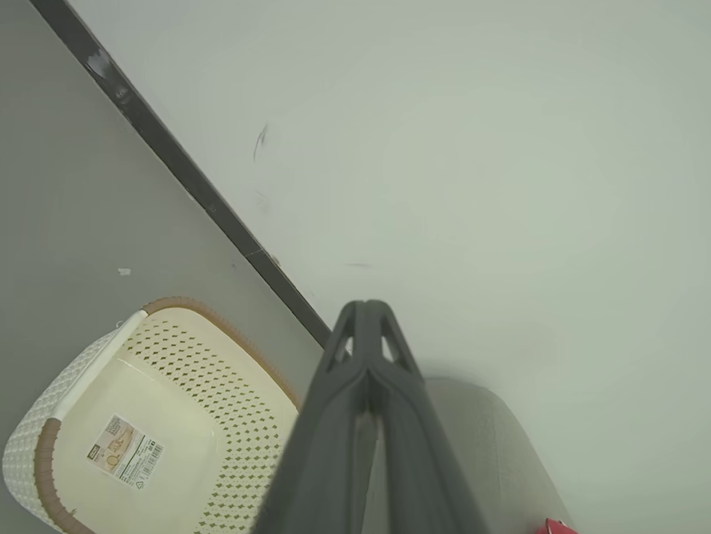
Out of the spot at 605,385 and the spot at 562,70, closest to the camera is the spot at 562,70.
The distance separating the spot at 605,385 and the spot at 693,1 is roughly 0.679 m.
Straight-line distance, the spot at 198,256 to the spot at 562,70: 0.577 m.
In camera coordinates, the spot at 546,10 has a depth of 0.397 m.
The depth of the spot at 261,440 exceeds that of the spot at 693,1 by 0.181 m.
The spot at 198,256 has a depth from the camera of 0.643 m.
